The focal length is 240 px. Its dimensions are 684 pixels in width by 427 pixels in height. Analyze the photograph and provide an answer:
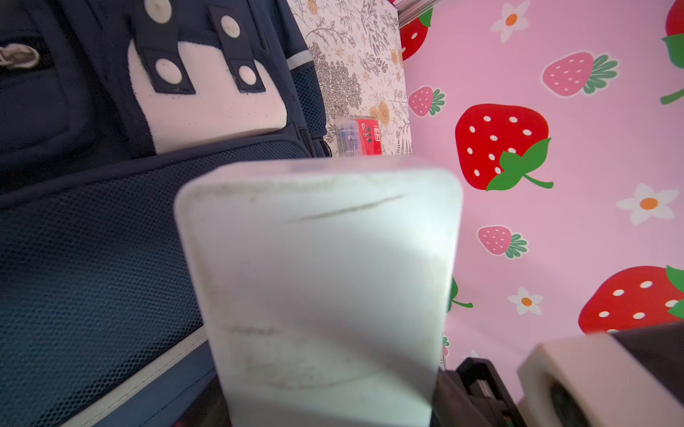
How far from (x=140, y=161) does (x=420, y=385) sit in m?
0.16

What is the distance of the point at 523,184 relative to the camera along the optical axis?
19.88 inches

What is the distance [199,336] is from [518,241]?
62.8cm

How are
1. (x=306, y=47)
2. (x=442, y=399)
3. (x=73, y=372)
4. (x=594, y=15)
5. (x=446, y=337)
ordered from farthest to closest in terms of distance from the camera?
(x=446, y=337) → (x=594, y=15) → (x=306, y=47) → (x=73, y=372) → (x=442, y=399)

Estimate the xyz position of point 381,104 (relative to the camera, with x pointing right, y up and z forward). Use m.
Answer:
(0.101, 0.230, 0.489)

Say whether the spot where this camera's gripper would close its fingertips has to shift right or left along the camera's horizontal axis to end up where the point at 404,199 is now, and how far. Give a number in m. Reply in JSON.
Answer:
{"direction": "right", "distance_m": 0.017}

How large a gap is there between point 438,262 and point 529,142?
59.3 centimetres

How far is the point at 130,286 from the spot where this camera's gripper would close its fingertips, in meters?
0.11

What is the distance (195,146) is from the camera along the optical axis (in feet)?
0.50

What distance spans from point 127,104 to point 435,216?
164 millimetres

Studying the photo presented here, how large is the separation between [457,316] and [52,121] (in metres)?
0.78

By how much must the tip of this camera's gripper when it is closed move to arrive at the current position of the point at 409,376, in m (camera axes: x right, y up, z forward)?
(0.022, 0.011, -0.027)

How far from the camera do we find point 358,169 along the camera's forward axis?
5.4 cm

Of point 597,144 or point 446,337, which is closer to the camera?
point 597,144

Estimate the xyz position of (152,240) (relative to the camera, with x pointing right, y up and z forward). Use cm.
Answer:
(-9.9, -0.8, 13.2)

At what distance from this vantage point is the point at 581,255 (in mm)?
466

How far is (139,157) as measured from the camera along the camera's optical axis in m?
0.13

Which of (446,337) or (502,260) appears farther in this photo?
(446,337)

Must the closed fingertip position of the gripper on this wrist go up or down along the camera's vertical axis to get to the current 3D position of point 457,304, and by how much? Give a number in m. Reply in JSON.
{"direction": "down", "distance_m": 0.156}

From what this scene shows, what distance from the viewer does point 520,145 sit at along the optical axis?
0.50 metres

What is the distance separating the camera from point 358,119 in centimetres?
42.0

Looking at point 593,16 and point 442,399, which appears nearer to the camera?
point 442,399

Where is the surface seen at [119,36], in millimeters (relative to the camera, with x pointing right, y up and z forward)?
(-117, 97, 131)

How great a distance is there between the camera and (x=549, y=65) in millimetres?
448

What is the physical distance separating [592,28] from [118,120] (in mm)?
673

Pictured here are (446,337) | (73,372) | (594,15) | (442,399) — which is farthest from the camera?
(446,337)

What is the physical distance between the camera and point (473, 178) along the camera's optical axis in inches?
22.27
